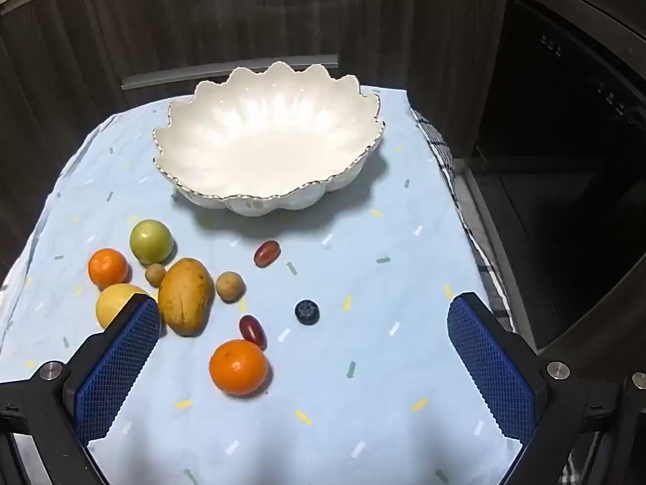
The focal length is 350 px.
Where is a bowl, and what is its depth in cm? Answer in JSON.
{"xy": [252, 144], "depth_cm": 47.8}
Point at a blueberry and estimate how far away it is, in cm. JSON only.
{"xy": [306, 311], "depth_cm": 29.3}
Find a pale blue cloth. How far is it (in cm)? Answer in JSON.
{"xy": [388, 459], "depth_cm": 20.1}
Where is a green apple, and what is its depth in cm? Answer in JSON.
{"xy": [152, 239], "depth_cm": 33.2}
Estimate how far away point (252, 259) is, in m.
0.349
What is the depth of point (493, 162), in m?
0.823
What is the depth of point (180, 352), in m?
0.277
